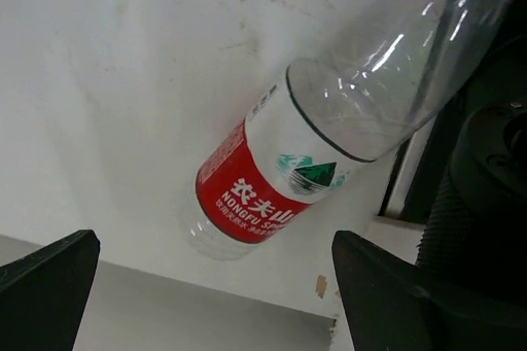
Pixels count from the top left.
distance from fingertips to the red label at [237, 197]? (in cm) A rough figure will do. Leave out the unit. 7
